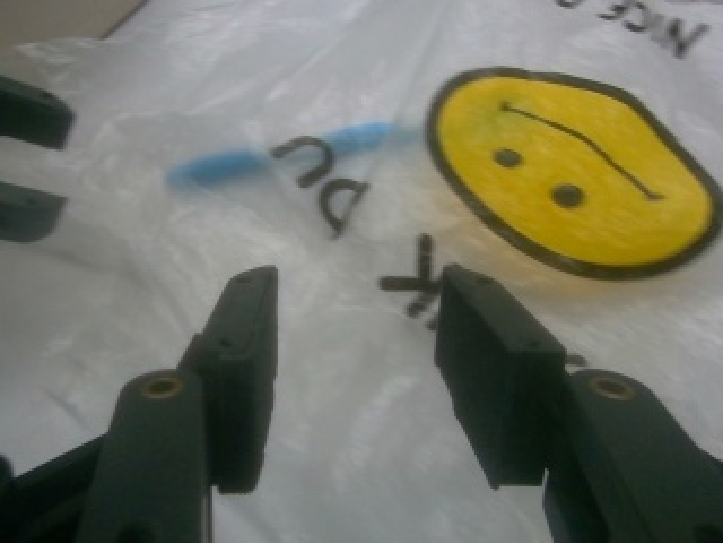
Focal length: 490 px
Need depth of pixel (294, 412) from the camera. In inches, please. Estimated at 7.4 in.
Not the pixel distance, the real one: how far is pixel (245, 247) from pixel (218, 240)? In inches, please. Estimated: 0.6 in.
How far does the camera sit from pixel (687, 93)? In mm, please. It's 223 mm away.
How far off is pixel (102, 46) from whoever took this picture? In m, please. I'd say 0.315 m.
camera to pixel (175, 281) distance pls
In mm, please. Estimated at 221 mm.
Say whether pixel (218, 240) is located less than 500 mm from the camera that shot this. yes
